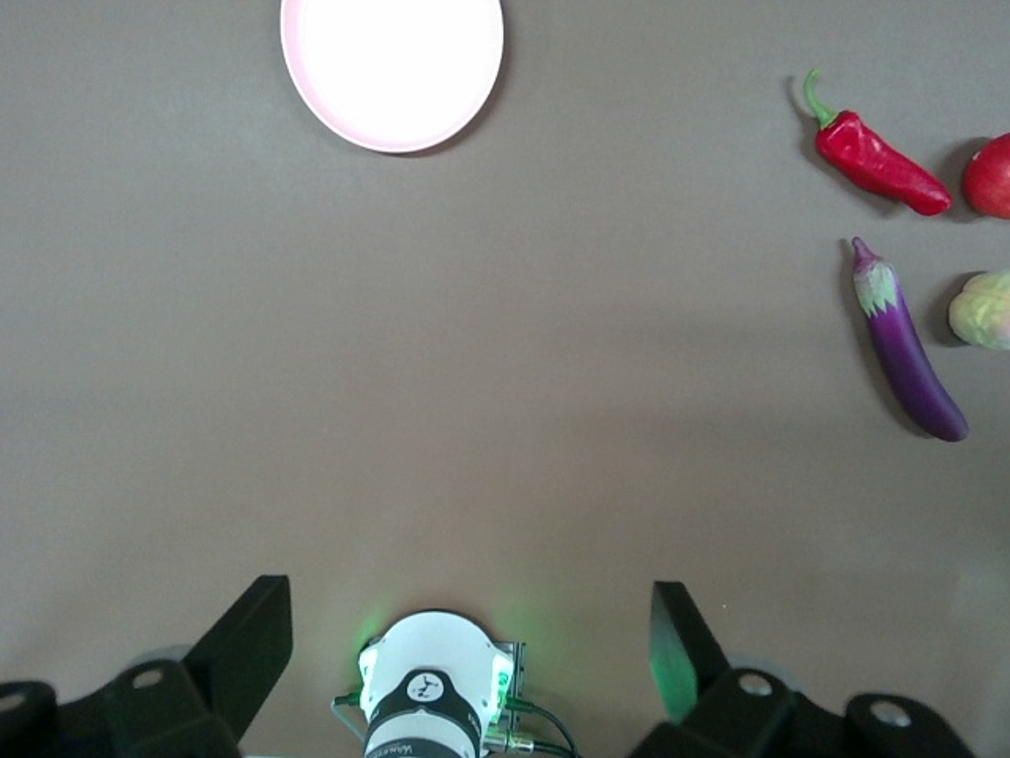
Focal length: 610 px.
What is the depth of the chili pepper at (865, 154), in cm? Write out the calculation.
True size ≈ 16.3 cm
Edges: (807, 100), (931, 215)
Size in the image = √((931 - 807)² + (215 - 100)²) = 169 px
Depth = focal length · true size / size in the image = 610 · 16.3 / 169 = 58.8 cm
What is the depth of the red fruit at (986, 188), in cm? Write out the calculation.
True size ≈ 6.3 cm
Edges: (986, 146), (986, 213)
Size in the image = 213 - 146 = 67 px
Depth = focal length · true size / size in the image = 610 · 6.3 / 67 = 57.4 cm
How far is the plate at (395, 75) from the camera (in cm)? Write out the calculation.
True size ≈ 18.6 cm
Edges: (291, 76), (496, 76)
Size in the image = 496 - 291 = 205 px
Depth = focal length · true size / size in the image = 610 · 18.6 / 205 = 55.3 cm
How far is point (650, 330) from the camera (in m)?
0.641
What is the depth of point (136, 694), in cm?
10.0
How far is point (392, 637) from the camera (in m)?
0.731
